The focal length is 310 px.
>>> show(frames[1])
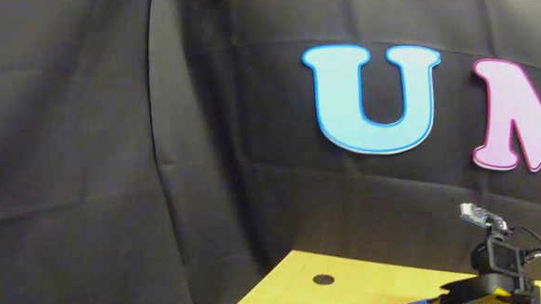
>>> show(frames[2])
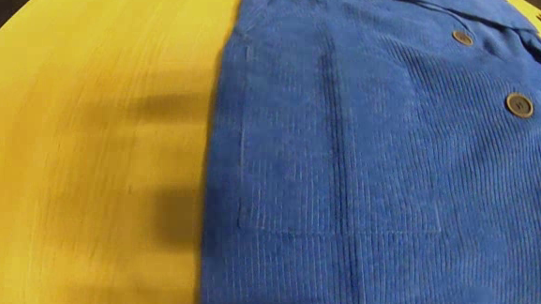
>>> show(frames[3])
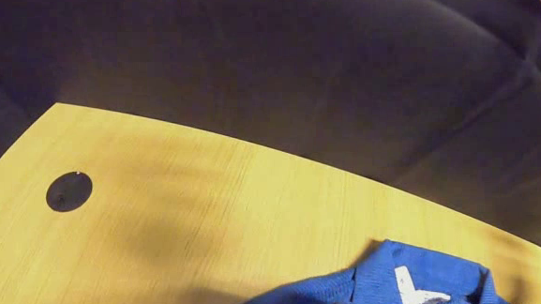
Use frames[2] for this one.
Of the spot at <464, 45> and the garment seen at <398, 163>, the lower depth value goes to the garment seen at <398, 163>.
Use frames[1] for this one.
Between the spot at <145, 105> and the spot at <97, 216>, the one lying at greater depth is the spot at <145, 105>.
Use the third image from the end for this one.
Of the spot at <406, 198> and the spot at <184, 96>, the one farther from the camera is the spot at <184, 96>.
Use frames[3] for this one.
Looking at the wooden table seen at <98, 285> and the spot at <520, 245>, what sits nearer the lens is the wooden table seen at <98, 285>.
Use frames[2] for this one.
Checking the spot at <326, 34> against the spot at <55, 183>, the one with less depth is the spot at <55, 183>.
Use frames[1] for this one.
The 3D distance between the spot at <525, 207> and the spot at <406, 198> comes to 34.8 cm.
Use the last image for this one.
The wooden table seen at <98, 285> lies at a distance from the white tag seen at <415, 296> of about 32.1 cm.
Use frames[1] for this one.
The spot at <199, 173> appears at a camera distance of 93.2 cm.
